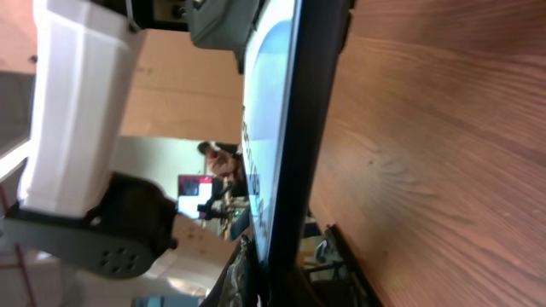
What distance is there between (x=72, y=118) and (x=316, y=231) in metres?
0.56

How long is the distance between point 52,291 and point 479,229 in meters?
4.64

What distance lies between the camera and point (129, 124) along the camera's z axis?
815 mm

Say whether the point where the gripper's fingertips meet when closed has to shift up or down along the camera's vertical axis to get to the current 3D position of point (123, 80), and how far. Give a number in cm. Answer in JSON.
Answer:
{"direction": "up", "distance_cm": 8.9}

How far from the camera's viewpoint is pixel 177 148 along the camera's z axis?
11.180 feet

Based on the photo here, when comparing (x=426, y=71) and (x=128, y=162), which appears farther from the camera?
(x=128, y=162)

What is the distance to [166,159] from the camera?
3.40 metres

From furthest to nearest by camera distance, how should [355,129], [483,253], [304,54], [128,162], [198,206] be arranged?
[128,162] > [198,206] > [355,129] > [483,253] > [304,54]

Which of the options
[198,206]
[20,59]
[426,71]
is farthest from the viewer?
[198,206]

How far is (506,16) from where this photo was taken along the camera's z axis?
265 mm

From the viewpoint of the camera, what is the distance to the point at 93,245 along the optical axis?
25.6 cm

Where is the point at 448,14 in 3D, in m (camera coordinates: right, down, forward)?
(0.214, -0.166, 0.329)

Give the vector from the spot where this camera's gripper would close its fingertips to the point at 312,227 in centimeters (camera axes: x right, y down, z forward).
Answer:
(10.1, 14.6, 56.7)

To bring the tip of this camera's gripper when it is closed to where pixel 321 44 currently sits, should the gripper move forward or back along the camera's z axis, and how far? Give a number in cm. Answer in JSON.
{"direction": "back", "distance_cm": 4.7}

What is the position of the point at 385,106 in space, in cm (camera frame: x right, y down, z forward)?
(18.1, -7.3, 43.7)

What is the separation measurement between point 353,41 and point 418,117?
24.9 centimetres

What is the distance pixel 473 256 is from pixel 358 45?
1.298 feet

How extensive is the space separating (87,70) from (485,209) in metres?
0.37

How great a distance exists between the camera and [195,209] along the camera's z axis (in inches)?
111.80

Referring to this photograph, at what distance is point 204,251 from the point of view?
318 mm

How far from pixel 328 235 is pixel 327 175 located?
134 millimetres

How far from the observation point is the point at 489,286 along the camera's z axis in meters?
0.27

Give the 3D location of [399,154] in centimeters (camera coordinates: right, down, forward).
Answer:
(18.7, 0.4, 40.0)

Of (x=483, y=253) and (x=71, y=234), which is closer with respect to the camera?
(x=71, y=234)

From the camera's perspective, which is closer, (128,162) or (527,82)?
(527,82)

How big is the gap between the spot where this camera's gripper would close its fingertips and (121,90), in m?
0.18

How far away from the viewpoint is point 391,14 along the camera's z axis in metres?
0.43
